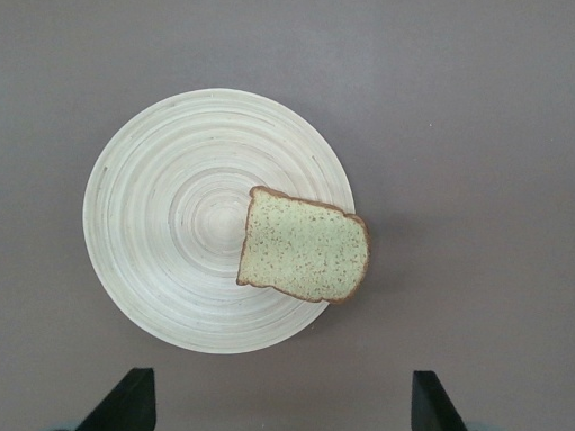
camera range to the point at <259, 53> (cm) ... 49.0
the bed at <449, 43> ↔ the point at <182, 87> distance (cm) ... bed not found
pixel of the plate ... <169, 222>
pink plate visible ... no
